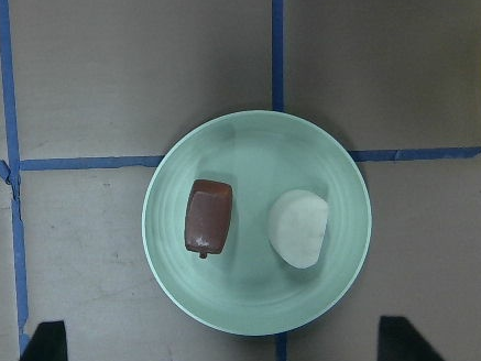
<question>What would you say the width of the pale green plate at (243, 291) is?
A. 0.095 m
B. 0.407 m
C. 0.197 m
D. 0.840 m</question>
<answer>C</answer>
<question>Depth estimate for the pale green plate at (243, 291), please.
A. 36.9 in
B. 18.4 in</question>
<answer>B</answer>
